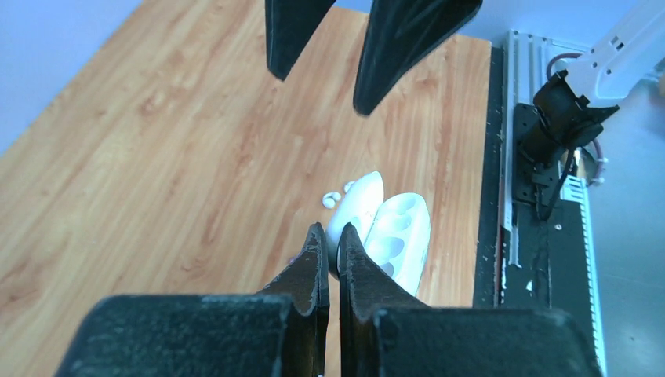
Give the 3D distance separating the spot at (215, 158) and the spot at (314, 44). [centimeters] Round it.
30 centimeters.
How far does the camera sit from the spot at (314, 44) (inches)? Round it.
26 inches.
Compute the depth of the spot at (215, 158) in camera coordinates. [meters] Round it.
0.52 meters.
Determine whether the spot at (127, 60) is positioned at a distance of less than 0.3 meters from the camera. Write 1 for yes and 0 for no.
0
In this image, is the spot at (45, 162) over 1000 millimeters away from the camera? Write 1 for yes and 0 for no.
0
